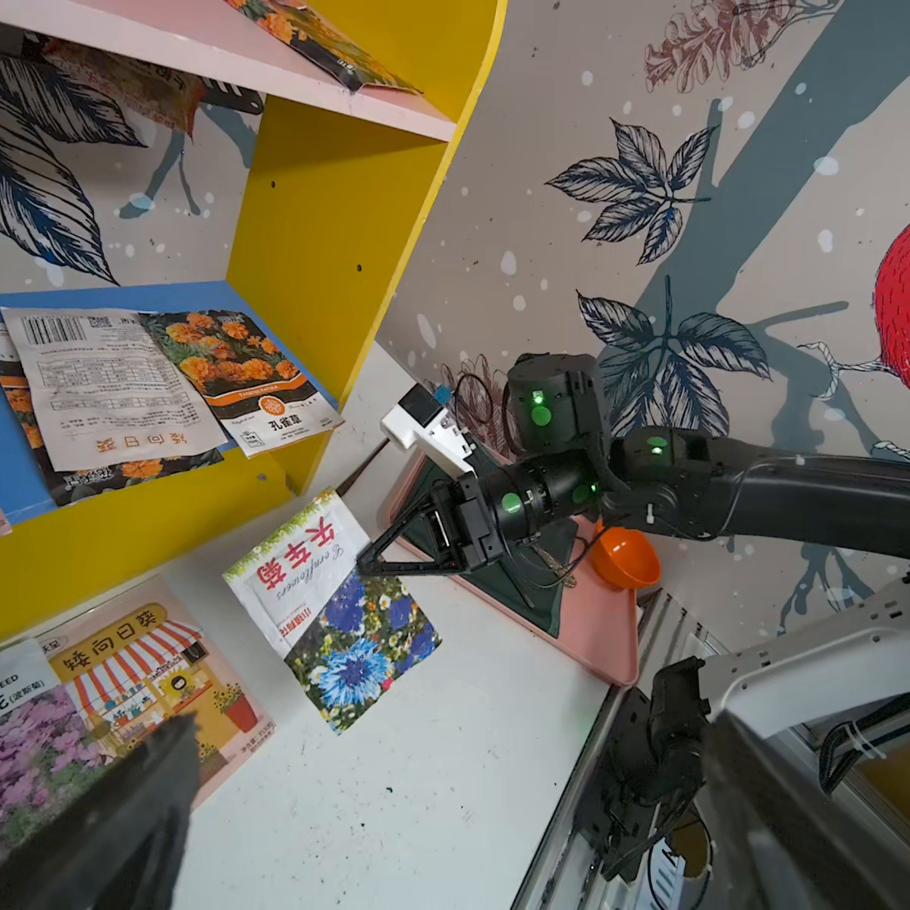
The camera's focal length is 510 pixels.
Input: Please say distance from gripper finger tip until the seed bag seen at <333, 613>.
A) 220 mm
B) 321 mm
C) 150 mm
Output: B
